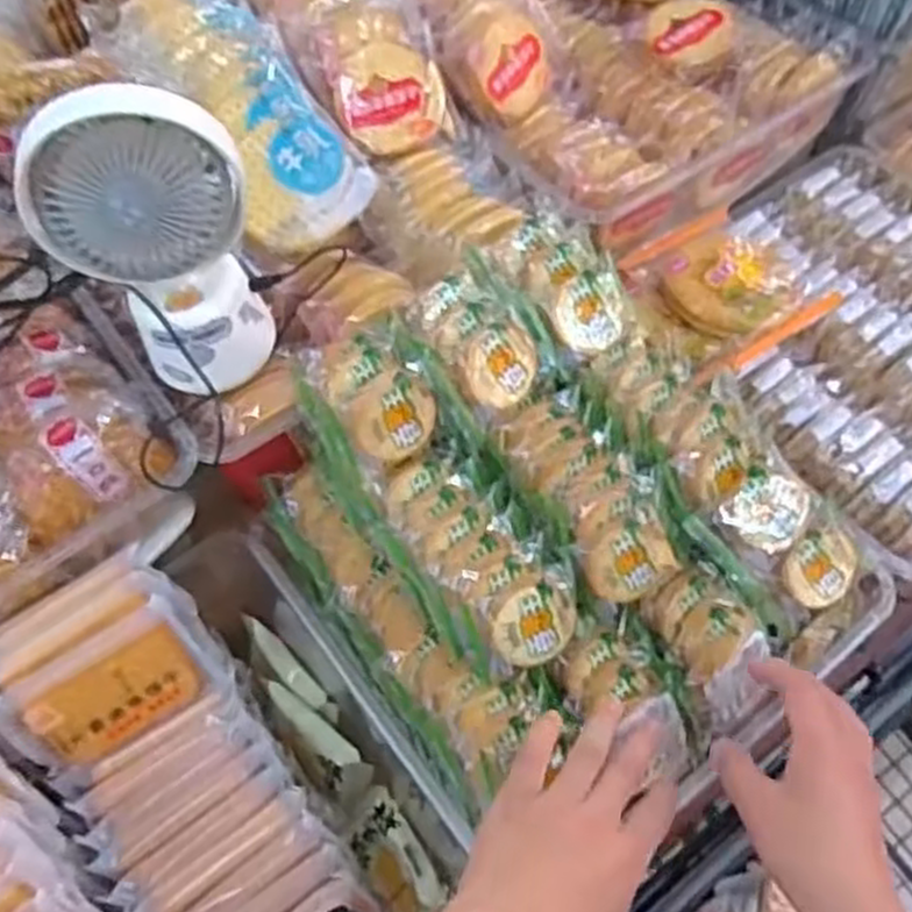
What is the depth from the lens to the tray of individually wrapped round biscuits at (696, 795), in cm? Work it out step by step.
Edge pixels: (243, 395), (911, 596)
Physical span parallel to the image plane ~ 40.5 cm
Span in the image = sqrt((911 - 243)**2 + (596 - 395)**2) = 698 px
Focal length ~ 910 px
Depth = focal length * physical span / span in the image = 910 * 40.5 / 698 = 52.8 cm
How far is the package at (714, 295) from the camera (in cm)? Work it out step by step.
Edge pixels: (694, 383), (840, 293)
Physical span parallel to the image plane ~ 12.5 cm
Span in the image = sqrt((840 - 694)**2 + (383 - 293)**2) = 172 px
Depth = focal length * physical span / span in the image = 910 * 12.5 / 172 = 66.1 cm
